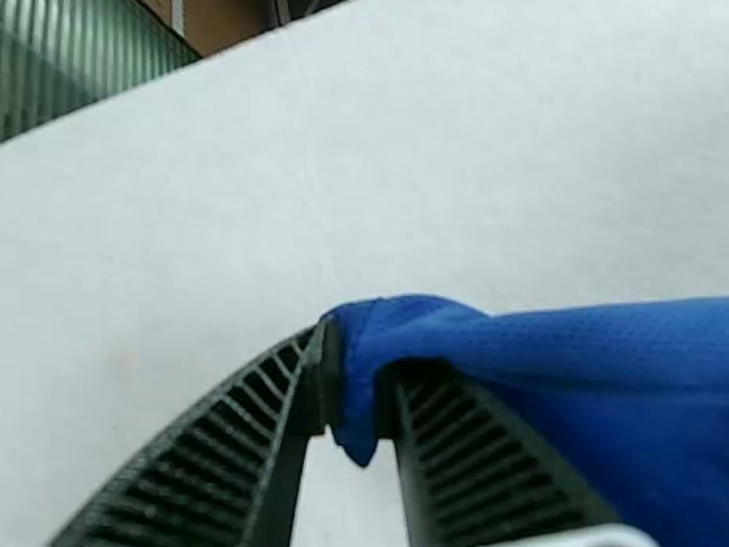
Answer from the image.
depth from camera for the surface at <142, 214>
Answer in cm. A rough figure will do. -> About 36 cm
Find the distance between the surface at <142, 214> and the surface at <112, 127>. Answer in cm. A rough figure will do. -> About 6 cm
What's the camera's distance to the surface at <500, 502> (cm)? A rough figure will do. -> About 9 cm
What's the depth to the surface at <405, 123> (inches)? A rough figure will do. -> About 13 in
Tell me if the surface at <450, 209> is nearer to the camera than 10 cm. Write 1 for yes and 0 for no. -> 0
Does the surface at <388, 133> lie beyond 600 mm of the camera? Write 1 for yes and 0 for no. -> 0
